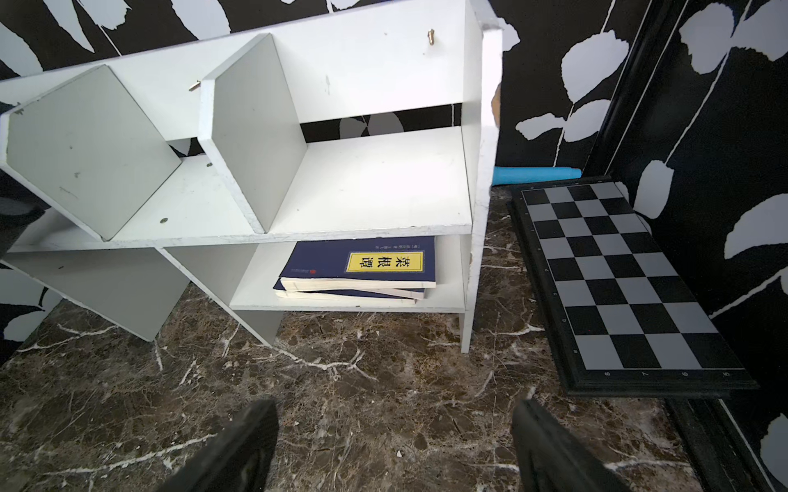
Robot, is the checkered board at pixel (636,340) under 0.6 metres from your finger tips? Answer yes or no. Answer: yes
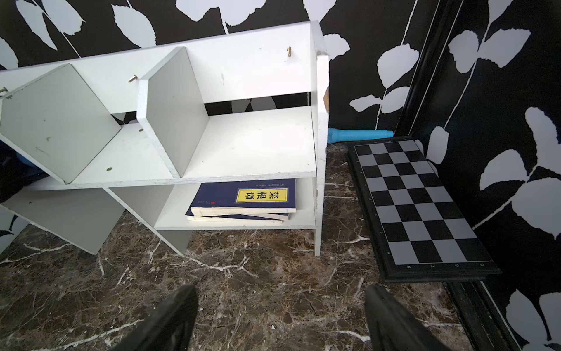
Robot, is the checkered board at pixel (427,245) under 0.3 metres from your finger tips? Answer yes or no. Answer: no
